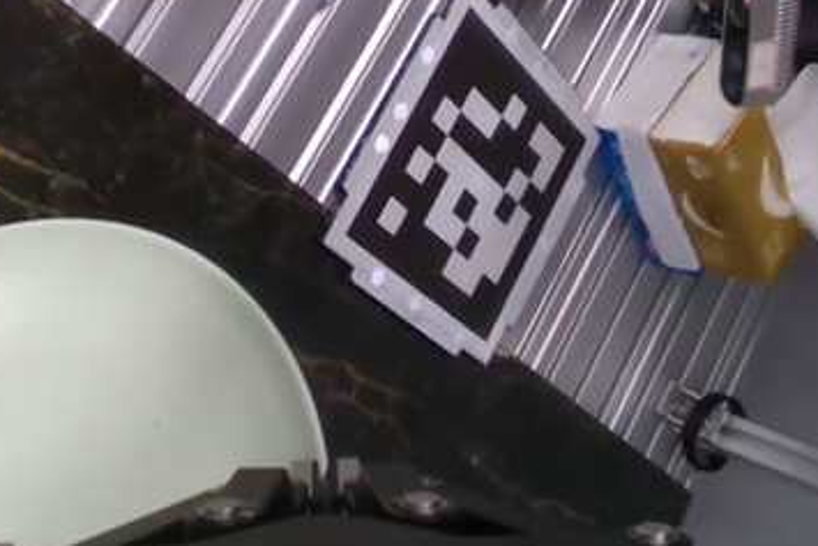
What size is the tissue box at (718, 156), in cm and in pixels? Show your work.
Physical size ≈ 14.9 cm
Endpoints: (690, 82), (767, 282)
Size in the image = √((767 - 690)² + (282 - 82)²) = 214 px
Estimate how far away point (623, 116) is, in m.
0.69
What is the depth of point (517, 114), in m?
0.64
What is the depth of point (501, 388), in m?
0.69
